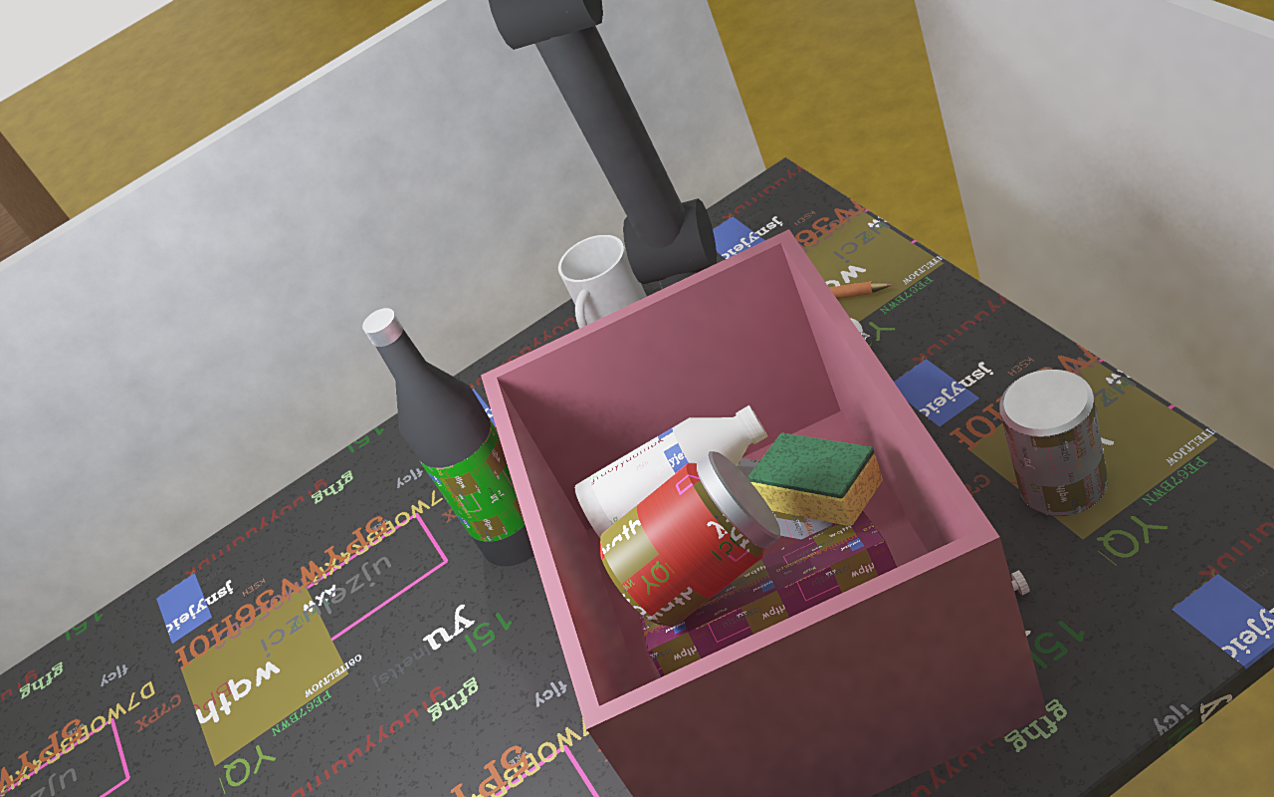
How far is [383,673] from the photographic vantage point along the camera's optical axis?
4.277 feet

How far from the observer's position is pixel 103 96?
4.75m

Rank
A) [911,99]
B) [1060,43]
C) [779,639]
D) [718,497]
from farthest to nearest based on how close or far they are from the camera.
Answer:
[911,99]
[1060,43]
[718,497]
[779,639]

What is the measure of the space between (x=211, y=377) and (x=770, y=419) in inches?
25.91

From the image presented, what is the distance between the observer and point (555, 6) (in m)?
1.11

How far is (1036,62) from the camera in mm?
1507

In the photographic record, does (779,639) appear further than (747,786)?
No

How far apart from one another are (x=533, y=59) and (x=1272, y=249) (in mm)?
805

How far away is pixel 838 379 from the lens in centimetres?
123.4

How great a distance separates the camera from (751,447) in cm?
133.0

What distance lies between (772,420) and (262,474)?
0.67m

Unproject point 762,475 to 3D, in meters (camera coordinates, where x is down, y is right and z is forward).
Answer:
(0.061, 0.099, 1.073)

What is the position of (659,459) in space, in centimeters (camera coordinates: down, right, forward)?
(5.0, 1.8, 110.9)

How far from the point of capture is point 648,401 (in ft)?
4.13

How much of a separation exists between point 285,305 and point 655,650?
2.438 feet

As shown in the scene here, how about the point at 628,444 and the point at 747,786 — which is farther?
the point at 628,444

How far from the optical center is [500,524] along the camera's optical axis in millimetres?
1304

